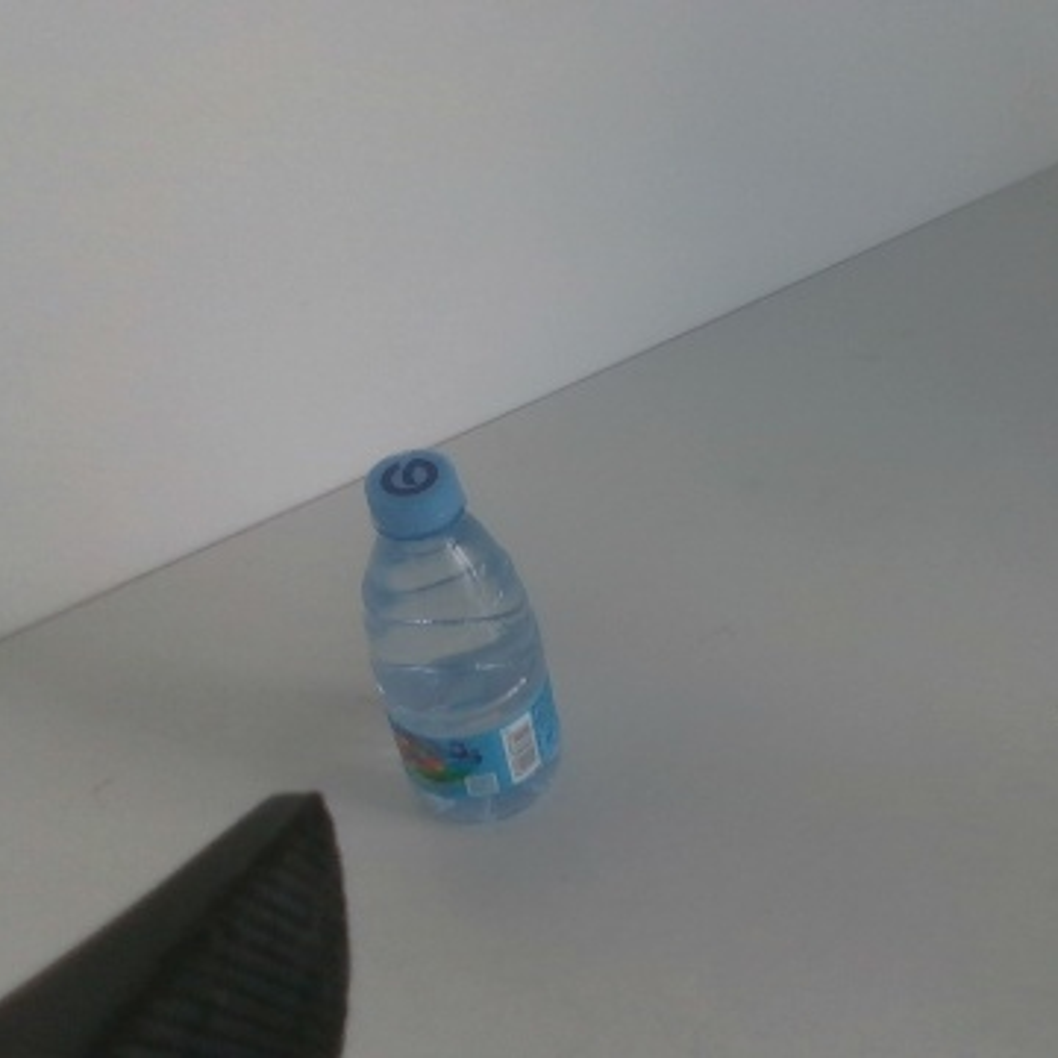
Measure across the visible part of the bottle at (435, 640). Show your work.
Real size ~ 6.2 cm
Edges: (370, 661), (530, 611)
Apparent size = sqrt((530 - 370)**2 + (661 - 611)**2) = 168 px
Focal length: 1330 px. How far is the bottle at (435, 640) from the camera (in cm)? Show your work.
Depth = focal length * real size / apparent size = 1330 * 6.2 / 168 = 49.1 cm
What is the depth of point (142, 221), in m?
0.588
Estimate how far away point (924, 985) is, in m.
0.494
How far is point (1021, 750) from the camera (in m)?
0.573
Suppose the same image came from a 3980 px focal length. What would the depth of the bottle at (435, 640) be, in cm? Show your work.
Depth = focal length * real size / apparent size = 3980 * 6.2 / 168 = 146.9 cm
